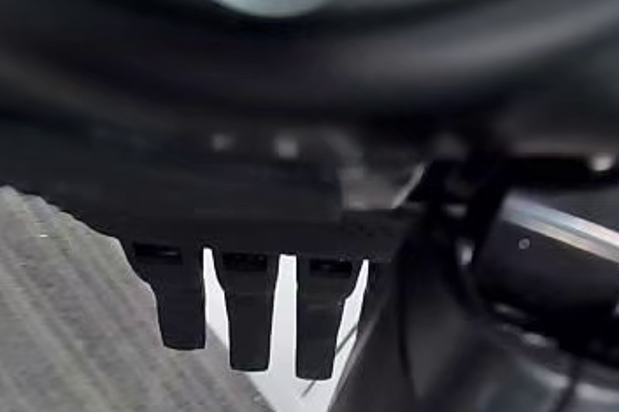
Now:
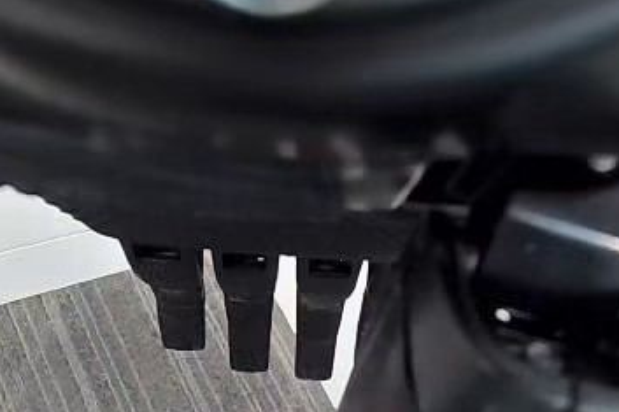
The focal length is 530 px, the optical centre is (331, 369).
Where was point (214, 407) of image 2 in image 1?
[77, 355]
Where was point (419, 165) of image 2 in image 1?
on the gripper
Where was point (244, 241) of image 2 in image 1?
on the gripper
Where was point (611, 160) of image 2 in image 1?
on the gripper
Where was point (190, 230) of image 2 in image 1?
on the gripper
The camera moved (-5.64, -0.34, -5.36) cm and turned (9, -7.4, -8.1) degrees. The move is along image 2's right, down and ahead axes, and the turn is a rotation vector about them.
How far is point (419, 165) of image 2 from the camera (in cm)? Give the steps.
In image 1: it moves with the camera, so can't triangulate
Estimated depth ≈ 5.7 cm
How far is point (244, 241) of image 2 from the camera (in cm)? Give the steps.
In image 1: it moves with the camera, so can't triangulate
Estimated depth ≈ 8.8 cm
